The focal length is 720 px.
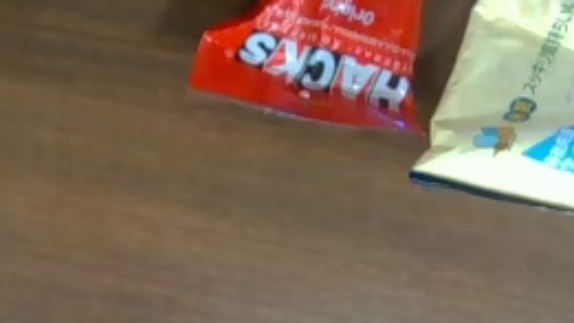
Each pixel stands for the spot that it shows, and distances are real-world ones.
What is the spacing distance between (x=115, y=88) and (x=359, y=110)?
0.405 ft

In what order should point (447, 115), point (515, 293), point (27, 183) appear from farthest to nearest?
1. point (515, 293)
2. point (447, 115)
3. point (27, 183)

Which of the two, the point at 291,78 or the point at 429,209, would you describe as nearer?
the point at 291,78

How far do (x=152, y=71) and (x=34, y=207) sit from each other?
9.3 cm

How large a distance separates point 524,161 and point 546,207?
0.030 m

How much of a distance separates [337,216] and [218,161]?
0.232 feet

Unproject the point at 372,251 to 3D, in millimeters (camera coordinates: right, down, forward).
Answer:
(45, 50, 399)

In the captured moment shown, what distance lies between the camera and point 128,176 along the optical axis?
366 mm

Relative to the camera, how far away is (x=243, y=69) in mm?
353

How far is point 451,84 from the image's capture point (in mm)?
395

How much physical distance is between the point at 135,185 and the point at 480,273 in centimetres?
19.6

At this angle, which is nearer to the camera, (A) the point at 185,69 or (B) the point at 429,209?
(A) the point at 185,69

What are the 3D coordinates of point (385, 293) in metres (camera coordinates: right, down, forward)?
(0.053, 0.073, 0.401)

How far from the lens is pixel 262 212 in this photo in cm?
38.4

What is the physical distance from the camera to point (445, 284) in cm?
40.9

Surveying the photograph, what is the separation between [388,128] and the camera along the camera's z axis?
377 millimetres

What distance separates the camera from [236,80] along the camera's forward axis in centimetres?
35.5

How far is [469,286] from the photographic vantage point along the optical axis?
1.354 ft

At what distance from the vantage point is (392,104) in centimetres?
37.4

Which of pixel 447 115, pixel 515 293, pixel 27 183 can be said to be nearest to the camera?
pixel 27 183

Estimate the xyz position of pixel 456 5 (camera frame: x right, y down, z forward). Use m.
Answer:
(0.086, -0.080, 0.406)

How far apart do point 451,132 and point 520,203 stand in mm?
54
